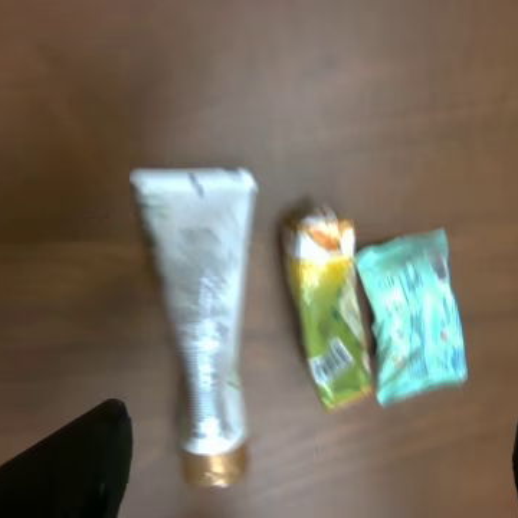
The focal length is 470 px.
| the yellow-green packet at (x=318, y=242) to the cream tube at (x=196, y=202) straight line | 85mm. |
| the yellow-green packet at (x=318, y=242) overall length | 141mm. |
